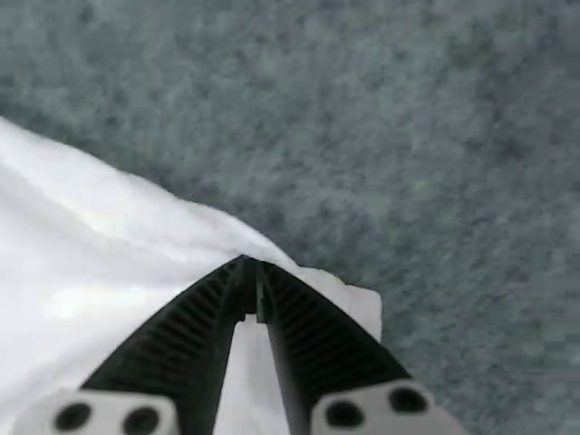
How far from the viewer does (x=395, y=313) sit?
0.14 meters

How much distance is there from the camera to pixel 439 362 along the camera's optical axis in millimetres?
141

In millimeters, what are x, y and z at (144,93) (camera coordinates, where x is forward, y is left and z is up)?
(112, 38, 32)

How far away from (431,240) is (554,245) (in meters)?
0.04

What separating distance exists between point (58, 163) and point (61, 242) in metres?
0.02

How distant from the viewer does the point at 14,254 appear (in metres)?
0.11

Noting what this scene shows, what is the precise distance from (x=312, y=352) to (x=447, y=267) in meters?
0.06

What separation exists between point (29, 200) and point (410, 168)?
10.8 centimetres

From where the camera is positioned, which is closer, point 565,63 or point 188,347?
point 188,347

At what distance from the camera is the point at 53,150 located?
0.370ft

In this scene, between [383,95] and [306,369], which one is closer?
[306,369]

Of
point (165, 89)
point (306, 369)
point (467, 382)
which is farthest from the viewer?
point (467, 382)

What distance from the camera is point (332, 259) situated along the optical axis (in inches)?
5.08

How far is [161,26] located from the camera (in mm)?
108

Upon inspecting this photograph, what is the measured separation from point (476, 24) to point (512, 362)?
0.11m

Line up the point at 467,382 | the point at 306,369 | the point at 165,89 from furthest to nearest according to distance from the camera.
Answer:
1. the point at 467,382
2. the point at 165,89
3. the point at 306,369

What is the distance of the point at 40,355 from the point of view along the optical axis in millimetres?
120

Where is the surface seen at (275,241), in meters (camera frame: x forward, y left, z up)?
(0.125, 0.003, -0.009)

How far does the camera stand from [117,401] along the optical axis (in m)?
0.07

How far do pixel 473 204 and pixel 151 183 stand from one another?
0.319ft

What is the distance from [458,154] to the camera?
0.407 feet

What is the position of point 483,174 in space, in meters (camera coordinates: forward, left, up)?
(0.126, -0.061, 0.011)

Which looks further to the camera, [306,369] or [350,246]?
[350,246]
